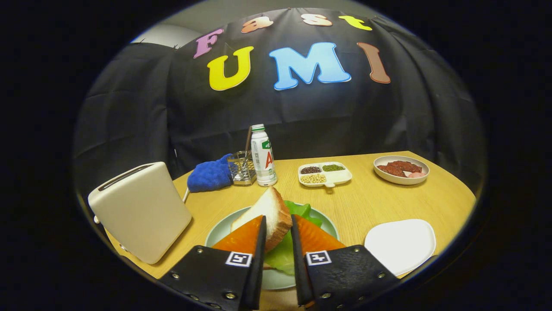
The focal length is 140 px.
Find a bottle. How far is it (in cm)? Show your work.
Position in the image: (261, 147)
Opposite edges: (252, 157), (272, 153)
Size in pixels = √((272 - 252)² + (157 - 153)²) = 20 px
Actual size ≈ 6.3 cm
Distance = focal length · actual size / size in pixels = 140 · 6.3 / 20 = 44.1 cm
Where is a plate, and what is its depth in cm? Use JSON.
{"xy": [386, 176], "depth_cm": 32.3}
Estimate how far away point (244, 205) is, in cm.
33.7
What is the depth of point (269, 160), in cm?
42.3
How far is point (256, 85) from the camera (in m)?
0.61
